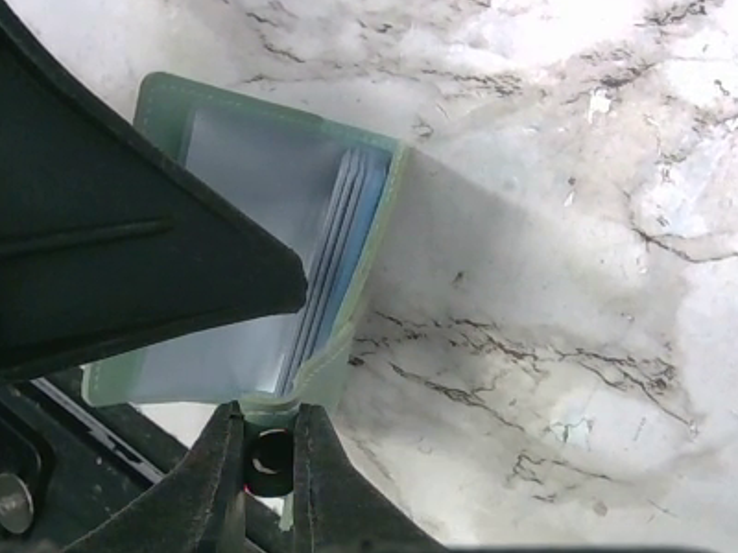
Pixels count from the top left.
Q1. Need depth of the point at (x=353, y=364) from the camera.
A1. 25.1 centimetres.

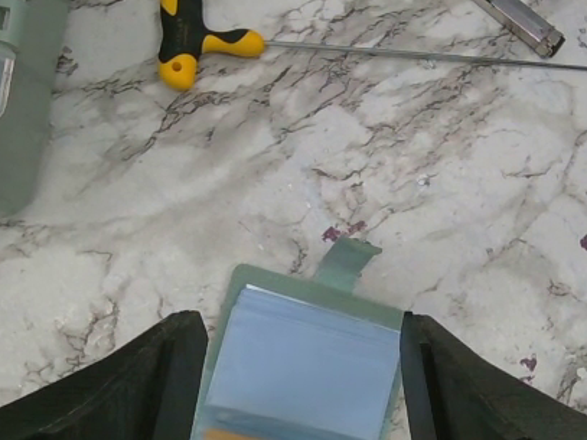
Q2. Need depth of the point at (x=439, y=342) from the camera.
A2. 11.6 centimetres.

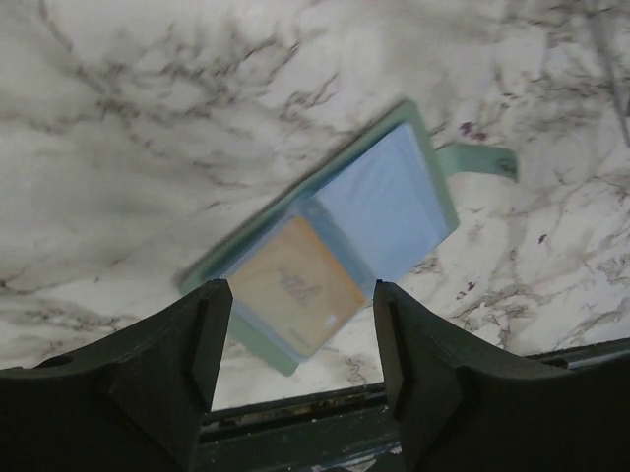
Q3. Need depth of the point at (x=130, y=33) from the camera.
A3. 14.5 centimetres.

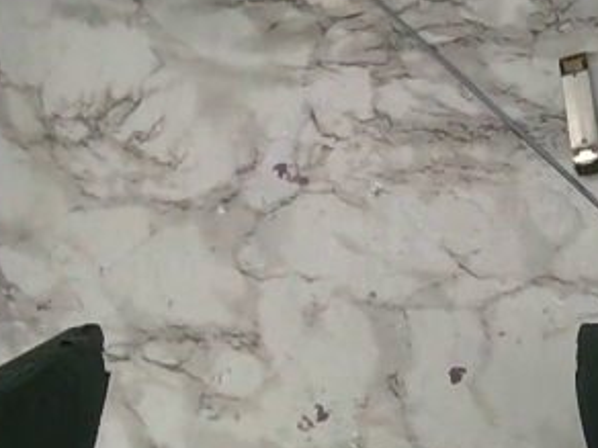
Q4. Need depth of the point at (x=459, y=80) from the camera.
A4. 40.4 centimetres.

